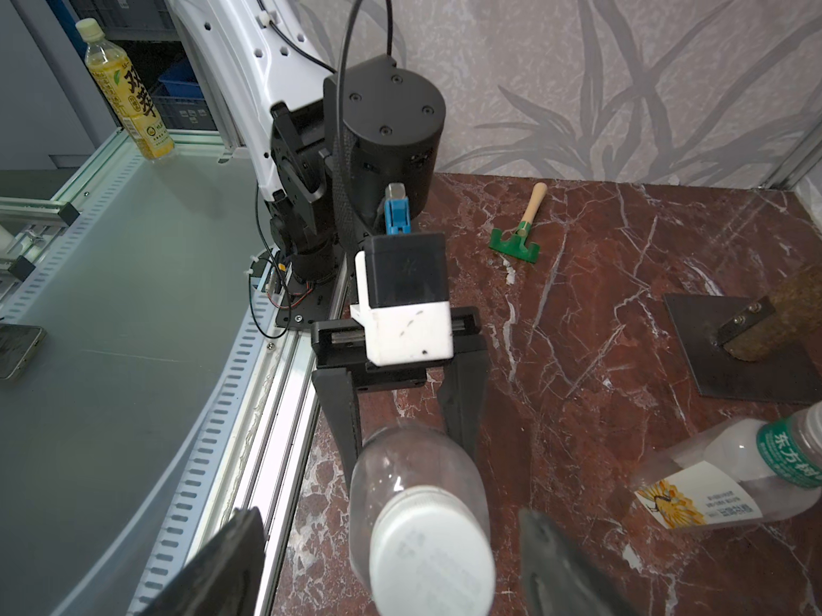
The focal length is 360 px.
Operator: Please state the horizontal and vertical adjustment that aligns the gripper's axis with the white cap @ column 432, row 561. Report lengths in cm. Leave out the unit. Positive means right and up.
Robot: 1.4, -2.5
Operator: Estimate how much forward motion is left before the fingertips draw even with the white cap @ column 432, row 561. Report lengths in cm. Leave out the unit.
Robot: 0.6
